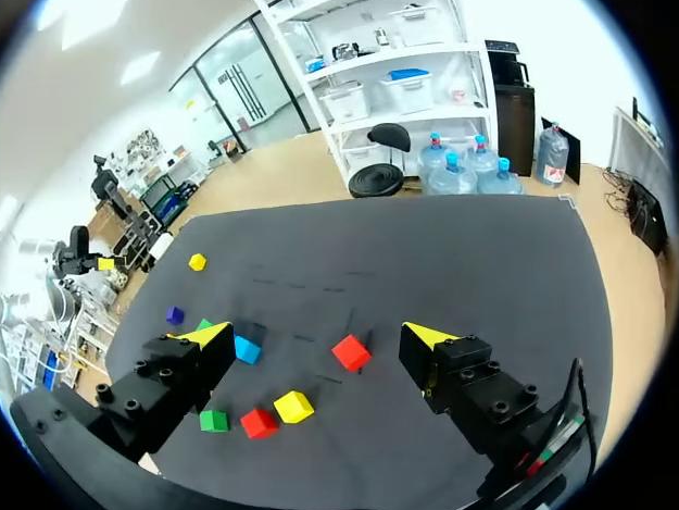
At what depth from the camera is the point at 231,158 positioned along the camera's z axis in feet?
11.902

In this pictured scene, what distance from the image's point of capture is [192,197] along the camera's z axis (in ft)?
11.626

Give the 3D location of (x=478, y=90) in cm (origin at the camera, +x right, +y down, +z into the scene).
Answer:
(99.6, -111.4, 106.4)

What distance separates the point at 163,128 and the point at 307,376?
538.6cm

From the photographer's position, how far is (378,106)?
138.8cm

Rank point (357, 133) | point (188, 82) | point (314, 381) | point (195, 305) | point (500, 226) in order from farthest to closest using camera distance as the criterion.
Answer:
point (188, 82) > point (357, 133) > point (195, 305) > point (500, 226) > point (314, 381)

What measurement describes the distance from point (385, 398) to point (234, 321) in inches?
11.12

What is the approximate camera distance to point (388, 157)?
1437mm

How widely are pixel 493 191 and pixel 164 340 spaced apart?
3.791ft

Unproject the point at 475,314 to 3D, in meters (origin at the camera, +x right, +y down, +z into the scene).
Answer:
(0.170, 0.076, 0.244)

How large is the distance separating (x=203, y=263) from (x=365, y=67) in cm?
168.5

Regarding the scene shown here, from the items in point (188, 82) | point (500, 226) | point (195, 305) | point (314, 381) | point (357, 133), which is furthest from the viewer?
point (188, 82)

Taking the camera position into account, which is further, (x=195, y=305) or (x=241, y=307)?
(x=195, y=305)

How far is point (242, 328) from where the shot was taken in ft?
1.145

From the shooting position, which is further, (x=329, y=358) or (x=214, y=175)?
(x=214, y=175)

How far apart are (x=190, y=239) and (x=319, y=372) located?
0.636m

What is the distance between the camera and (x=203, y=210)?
2866 mm

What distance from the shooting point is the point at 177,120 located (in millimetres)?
3343

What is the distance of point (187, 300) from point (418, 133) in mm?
1617

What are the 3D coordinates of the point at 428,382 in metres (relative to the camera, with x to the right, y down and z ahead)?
(0.036, 0.051, 0.077)

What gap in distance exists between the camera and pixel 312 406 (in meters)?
0.236

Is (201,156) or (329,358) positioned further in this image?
(201,156)

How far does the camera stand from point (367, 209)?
437 millimetres
